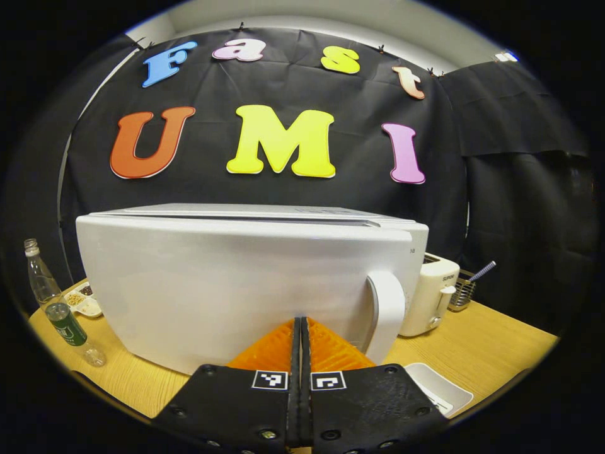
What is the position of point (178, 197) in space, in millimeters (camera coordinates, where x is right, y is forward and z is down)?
(-367, 511, -101)

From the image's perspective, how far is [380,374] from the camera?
61mm

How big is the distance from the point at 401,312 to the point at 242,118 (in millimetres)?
676

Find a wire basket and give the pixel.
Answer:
(463, 293)

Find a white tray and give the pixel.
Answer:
(440, 388)

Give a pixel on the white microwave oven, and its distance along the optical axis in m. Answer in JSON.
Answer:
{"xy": [233, 277], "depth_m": 0.134}

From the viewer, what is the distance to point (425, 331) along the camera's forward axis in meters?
0.295

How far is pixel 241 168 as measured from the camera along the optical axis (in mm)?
551

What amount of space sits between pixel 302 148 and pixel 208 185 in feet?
1.022

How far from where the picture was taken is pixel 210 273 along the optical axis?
0.431 ft

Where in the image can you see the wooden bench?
[492, 347]

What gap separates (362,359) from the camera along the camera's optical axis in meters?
0.084

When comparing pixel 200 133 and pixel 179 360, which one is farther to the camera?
pixel 200 133

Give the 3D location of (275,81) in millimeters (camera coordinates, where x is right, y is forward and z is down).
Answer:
(-103, 548, -601)

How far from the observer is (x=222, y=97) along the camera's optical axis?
511mm

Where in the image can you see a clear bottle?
[40,277]

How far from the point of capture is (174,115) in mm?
472

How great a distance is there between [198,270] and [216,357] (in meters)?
0.107

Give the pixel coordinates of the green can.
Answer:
(65,324)

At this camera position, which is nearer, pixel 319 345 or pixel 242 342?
pixel 319 345

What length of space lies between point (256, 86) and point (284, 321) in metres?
0.774

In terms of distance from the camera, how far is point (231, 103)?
522mm

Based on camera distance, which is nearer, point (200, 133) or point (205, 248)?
point (205, 248)
